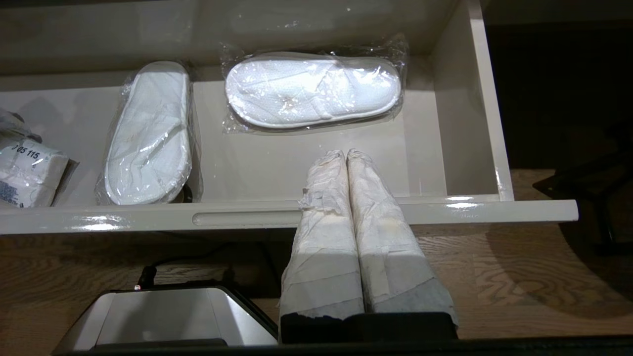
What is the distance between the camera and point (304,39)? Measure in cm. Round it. 50 cm
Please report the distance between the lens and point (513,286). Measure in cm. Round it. 83 cm
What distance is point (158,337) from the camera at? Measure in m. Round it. 0.58 m
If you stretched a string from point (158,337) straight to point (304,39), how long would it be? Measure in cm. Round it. 58 cm
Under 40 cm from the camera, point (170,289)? No
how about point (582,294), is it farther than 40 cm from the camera Yes
